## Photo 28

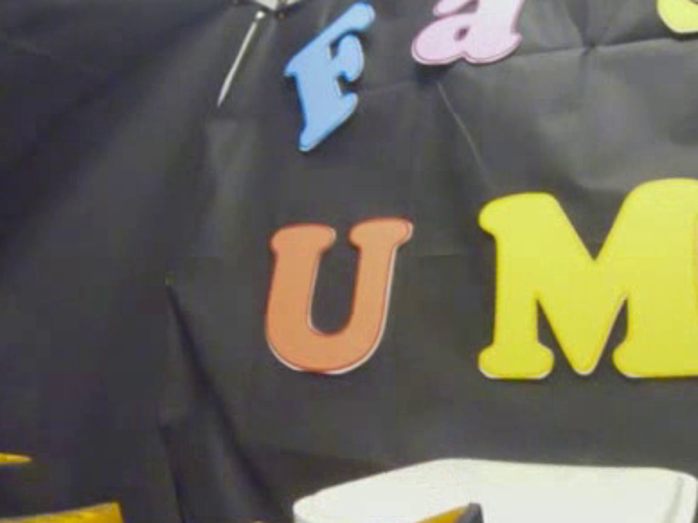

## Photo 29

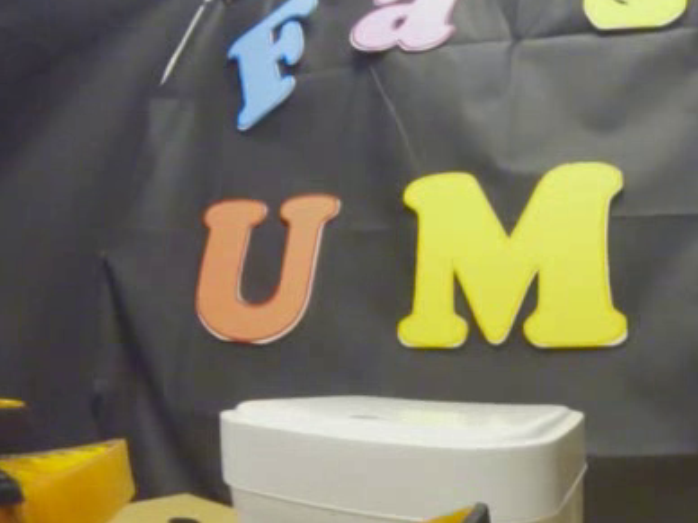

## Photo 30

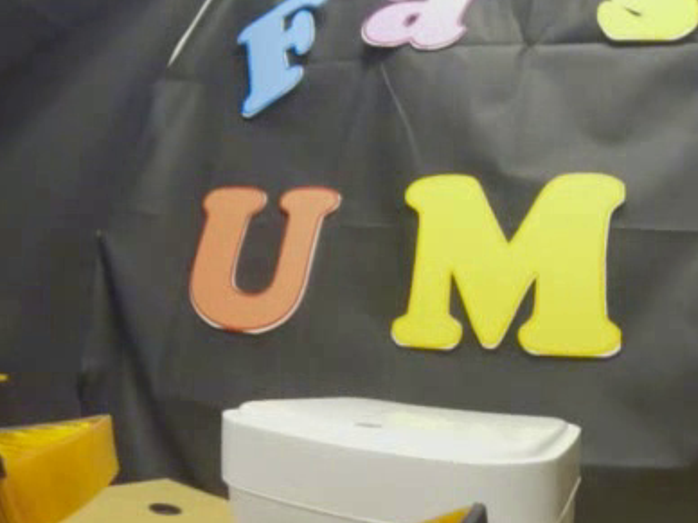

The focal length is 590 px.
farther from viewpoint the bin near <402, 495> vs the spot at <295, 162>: spot at <295, 162>
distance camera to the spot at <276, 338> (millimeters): 984
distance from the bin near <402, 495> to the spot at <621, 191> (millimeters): 658
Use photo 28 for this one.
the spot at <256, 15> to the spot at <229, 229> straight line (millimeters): 705
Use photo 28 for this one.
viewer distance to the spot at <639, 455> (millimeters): 615
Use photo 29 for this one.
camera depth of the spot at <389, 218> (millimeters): 943
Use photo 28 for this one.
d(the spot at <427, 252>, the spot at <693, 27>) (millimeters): 592
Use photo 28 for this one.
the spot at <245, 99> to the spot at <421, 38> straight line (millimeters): 484
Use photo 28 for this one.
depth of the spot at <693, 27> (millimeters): 713
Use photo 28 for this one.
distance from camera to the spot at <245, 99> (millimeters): 1352
